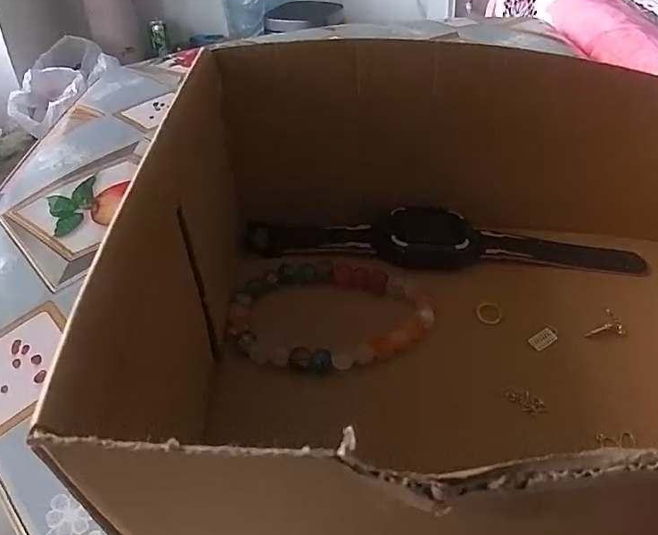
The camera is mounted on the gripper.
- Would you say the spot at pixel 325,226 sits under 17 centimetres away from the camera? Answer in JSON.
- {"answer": false}
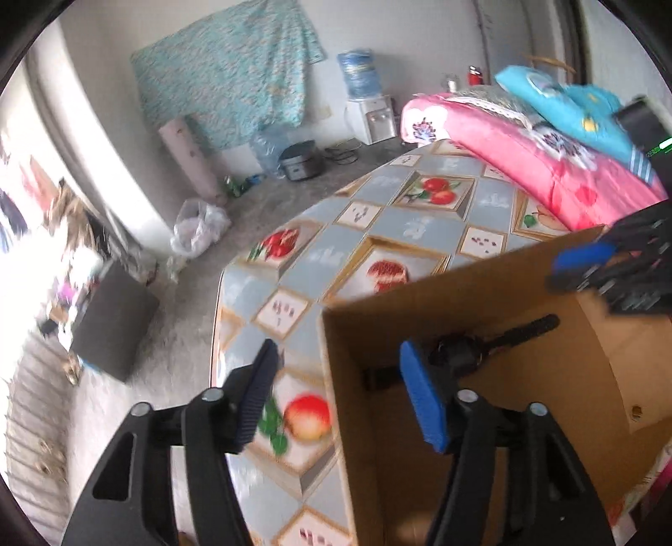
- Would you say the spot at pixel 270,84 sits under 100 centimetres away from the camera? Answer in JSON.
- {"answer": false}
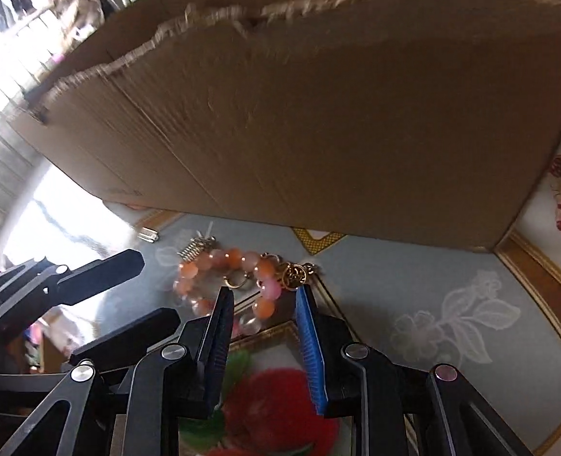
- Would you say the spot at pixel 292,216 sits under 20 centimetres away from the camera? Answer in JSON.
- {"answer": true}
